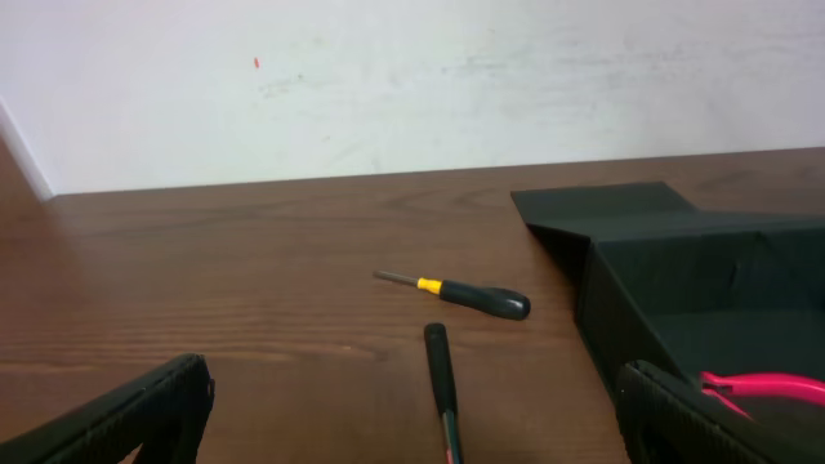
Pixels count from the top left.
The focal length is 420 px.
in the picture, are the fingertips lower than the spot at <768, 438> No
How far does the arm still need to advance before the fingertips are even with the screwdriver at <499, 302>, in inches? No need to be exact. 8in
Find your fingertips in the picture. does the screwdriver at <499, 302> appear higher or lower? Higher
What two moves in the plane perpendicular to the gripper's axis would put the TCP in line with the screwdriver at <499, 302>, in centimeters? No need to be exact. Right 7cm / down 13cm
